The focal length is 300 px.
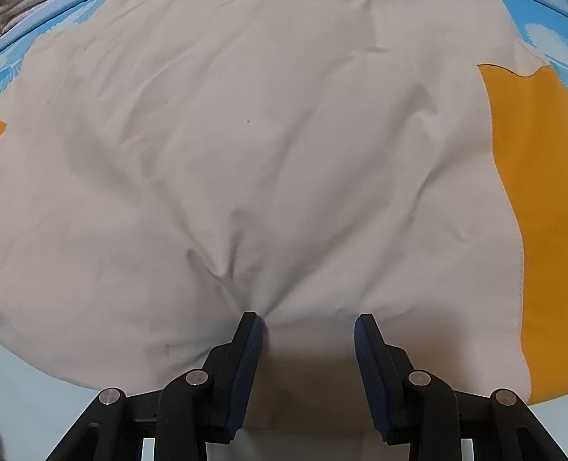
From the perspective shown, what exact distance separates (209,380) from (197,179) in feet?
0.257

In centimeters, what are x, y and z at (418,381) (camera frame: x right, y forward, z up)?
(4.0, 7.6, -4.6)

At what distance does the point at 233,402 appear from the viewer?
0.080 metres

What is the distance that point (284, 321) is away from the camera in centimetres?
12.1

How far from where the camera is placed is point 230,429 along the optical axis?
71 millimetres

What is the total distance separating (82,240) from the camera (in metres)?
0.115

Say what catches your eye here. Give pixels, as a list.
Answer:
- large beige garment [256, 132]

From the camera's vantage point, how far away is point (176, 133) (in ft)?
0.409

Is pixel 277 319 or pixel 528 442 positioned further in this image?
pixel 277 319

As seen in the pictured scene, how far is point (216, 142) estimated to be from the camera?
12.1 centimetres

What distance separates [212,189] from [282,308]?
2.22 inches

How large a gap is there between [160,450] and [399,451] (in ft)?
0.379

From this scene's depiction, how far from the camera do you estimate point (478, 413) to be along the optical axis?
6.2 centimetres

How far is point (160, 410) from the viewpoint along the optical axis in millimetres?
69

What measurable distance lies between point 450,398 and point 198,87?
0.528ft

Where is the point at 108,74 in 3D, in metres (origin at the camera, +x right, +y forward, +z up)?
(-0.102, 0.134, 0.090)
